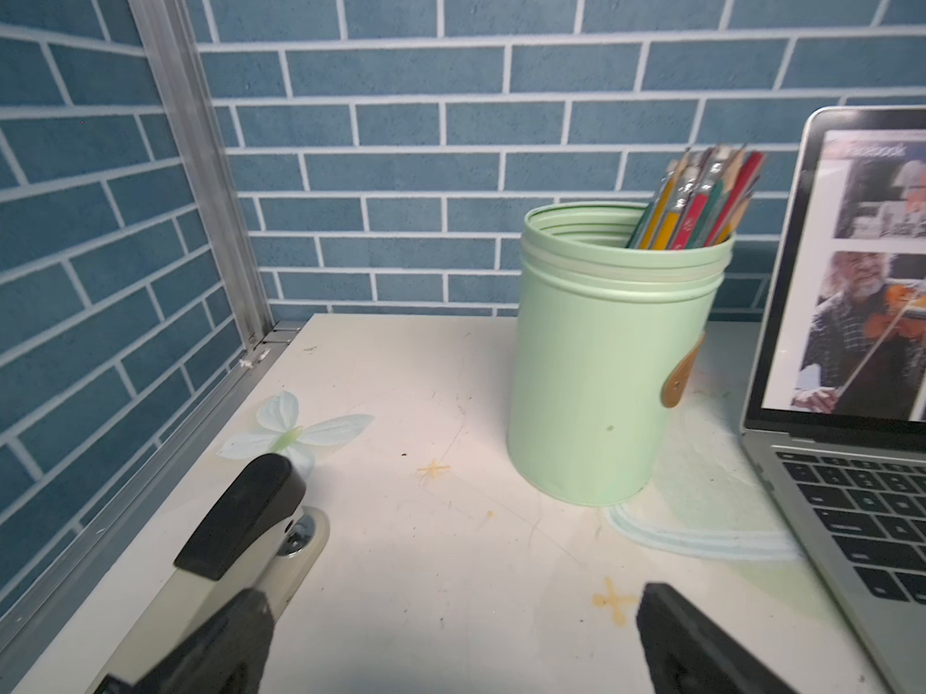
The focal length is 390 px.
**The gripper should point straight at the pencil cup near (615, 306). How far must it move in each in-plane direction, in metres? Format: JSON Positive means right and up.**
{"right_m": 0.077, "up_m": 0.029}

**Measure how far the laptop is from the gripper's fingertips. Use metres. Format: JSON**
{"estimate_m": 0.361}

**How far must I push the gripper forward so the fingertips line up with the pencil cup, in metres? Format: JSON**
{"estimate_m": 0.118}

